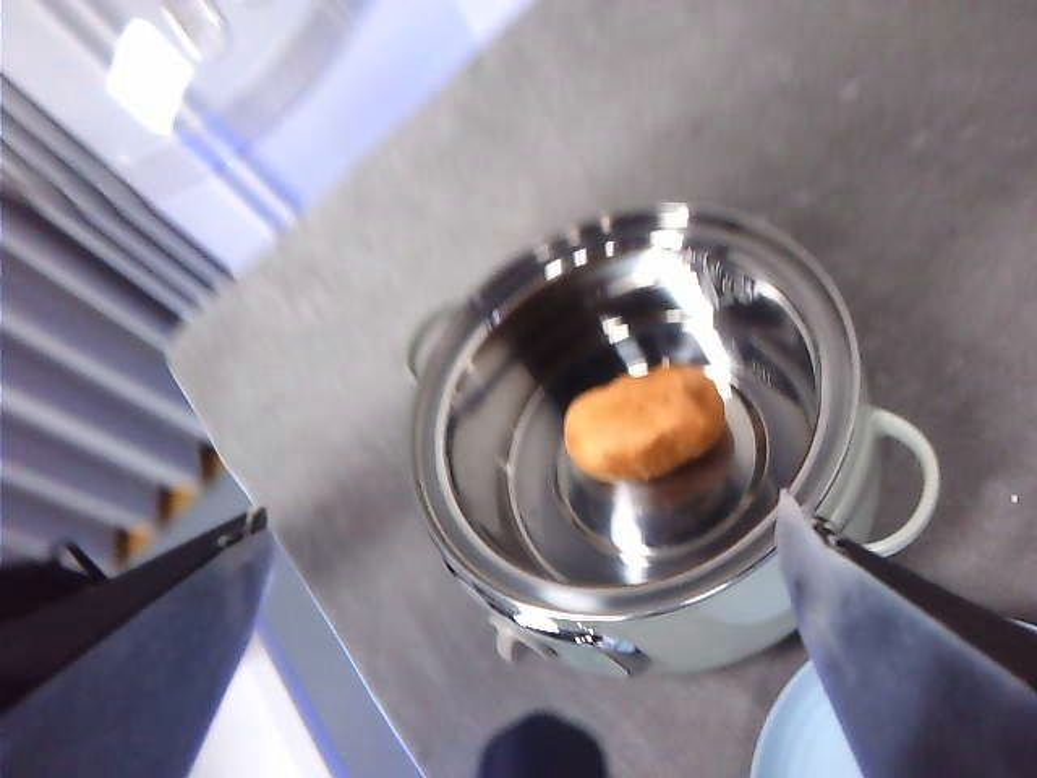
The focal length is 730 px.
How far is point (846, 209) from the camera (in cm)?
53.0
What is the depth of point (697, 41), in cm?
69.0
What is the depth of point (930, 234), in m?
0.494
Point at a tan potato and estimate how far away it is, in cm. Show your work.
Pixel: (635, 428)
Edges: (571, 455), (716, 394)
Apparent size = sqrt((716 - 571)**2 + (455 - 394)**2) = 157 px
Actual size ~ 8.7 cm
Distance = focal length * actual size / apparent size = 730 * 8.7 / 157 = 40.5 cm
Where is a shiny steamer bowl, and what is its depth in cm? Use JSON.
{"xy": [592, 568], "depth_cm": 43.9}
